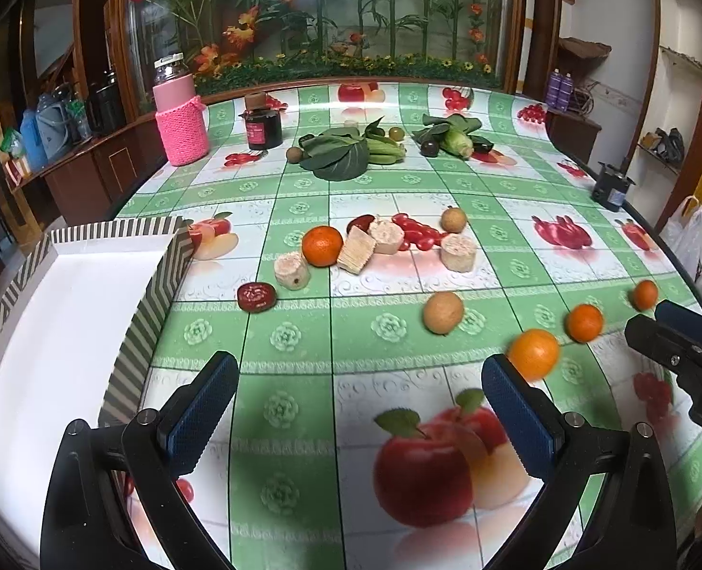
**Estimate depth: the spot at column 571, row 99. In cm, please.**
I'd estimate 97.6 cm.

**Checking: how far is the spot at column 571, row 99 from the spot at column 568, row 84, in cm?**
11.1 cm or so.

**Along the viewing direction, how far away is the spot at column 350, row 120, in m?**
It's roughly 0.492 m from the lens.

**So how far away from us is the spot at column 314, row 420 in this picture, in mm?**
150 mm from the camera.

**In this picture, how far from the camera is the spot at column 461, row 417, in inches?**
Depth: 5.8 in.

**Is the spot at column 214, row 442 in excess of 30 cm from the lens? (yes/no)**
No

